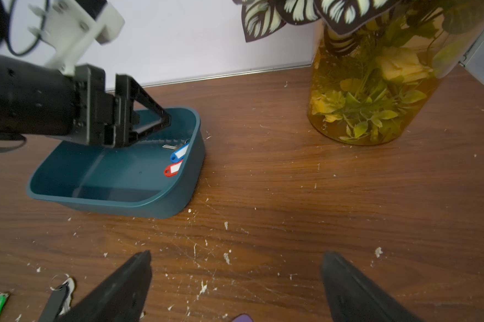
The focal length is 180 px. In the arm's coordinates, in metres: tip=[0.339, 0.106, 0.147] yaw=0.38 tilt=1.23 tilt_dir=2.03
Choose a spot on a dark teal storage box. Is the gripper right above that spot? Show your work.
Dark teal storage box: at (96, 179)
Going straight down, the gripper lands at: (256, 303)
Offset right in the picture ≈ -0.275 m
Offset up in the picture ≈ 0.176 m
Picture right, in the arm's axes = (cos(yaw), sin(yaw)) = (cos(0.38), sin(0.38)) = (0.929, 0.371)
Picture up, in the arm's axes = (-sin(yaw), cos(yaw)) = (-0.371, 0.929)
Move = offset right * picture right + offset up * picture up = -0.275 * (0.929, 0.371) + 0.176 * (-0.371, 0.929) = (-0.321, 0.061) m
Target = tip + move = (0.339, 0.106) + (-0.321, 0.061) = (0.018, 0.167) m
Distance to move = sqrt((-0.321)^2 + 0.061^2) = 0.327 m
Lined up (within 0.02 m)? 0.327 >= 0.02, so no
